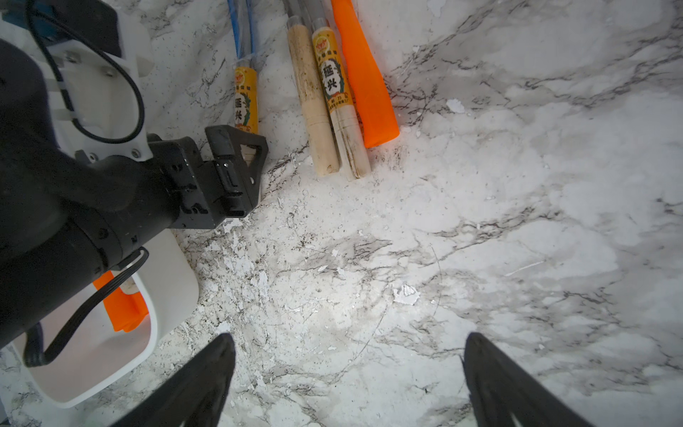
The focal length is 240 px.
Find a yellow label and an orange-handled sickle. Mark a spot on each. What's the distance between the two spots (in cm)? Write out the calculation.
Yellow label: at (328, 55), depth ≈ 20.8 cm
Orange-handled sickle: at (373, 101), depth ≈ 20.6 cm
Difference across the image ≈ 5.4 cm
Depth difference = 20.8 - 20.6 = 0.2 cm
Total distance = sqrt(difference across the image^2 + depth difference^2) = sqrt(5.4^2 + 0.2^2) = 5.4 cm
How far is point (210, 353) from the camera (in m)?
0.082
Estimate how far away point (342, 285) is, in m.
0.256
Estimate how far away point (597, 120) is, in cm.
18.4
